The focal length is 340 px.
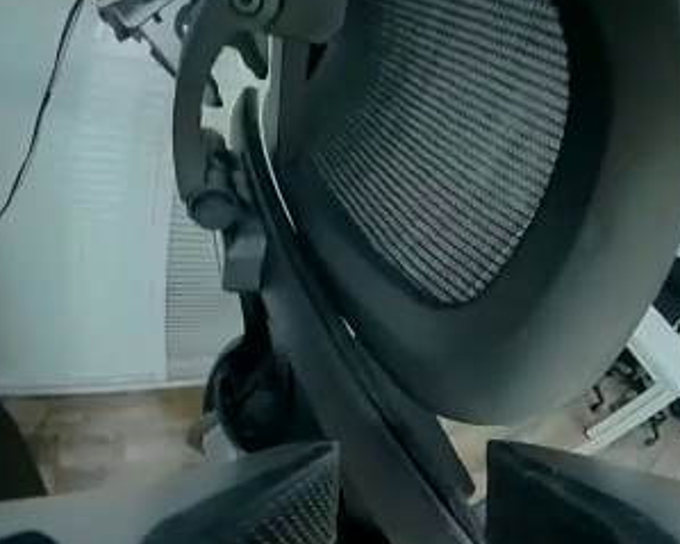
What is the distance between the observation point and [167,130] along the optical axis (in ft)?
2.00

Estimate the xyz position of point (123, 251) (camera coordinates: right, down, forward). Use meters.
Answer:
(-0.482, -0.045, 0.737)

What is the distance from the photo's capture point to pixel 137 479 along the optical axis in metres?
0.89

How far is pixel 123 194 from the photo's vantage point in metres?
0.66

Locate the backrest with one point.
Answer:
(465, 87)

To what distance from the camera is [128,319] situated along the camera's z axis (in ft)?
2.82

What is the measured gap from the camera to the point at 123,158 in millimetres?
614

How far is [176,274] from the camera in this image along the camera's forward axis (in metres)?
0.82

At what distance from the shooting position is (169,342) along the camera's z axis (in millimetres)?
962

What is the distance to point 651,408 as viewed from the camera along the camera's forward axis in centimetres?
97.2
